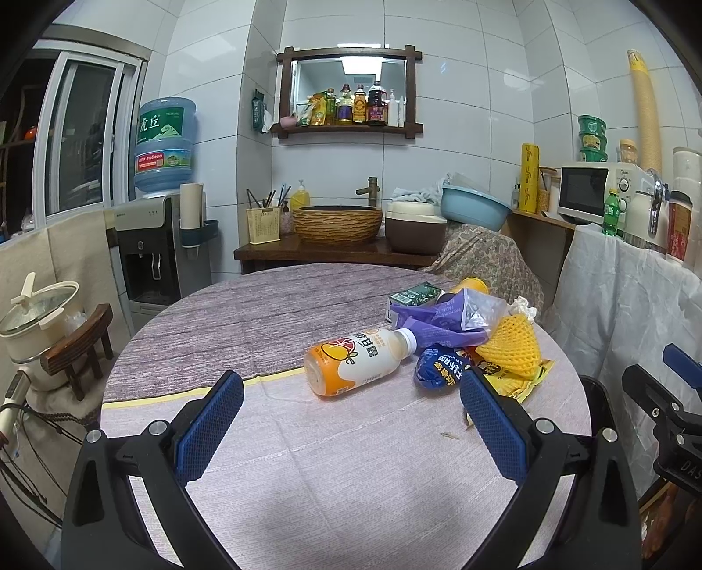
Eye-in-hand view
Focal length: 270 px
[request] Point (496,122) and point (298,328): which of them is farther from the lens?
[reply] It's point (496,122).
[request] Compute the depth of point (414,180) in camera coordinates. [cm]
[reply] That's 125.8cm.
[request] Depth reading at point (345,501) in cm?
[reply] 17.6cm from the camera.
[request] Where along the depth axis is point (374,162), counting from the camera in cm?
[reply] 124.4cm.
